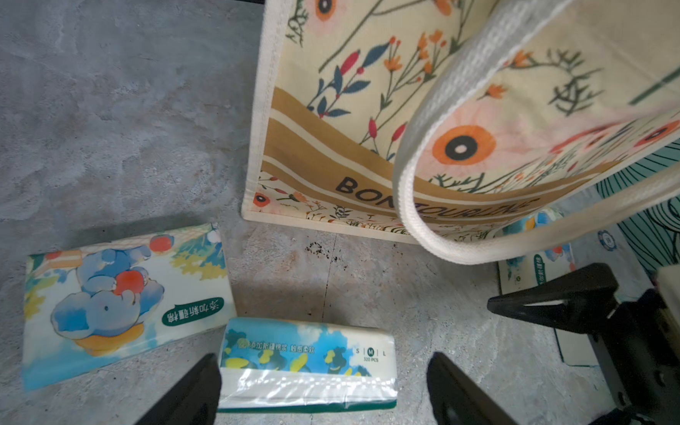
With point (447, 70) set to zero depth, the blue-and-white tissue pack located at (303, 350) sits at 4 inches.
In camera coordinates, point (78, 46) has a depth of 12 inches.
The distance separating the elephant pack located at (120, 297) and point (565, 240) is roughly 14 inches.
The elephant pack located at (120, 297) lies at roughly 8 inches from the camera.
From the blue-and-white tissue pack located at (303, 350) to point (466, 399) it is 6 inches.
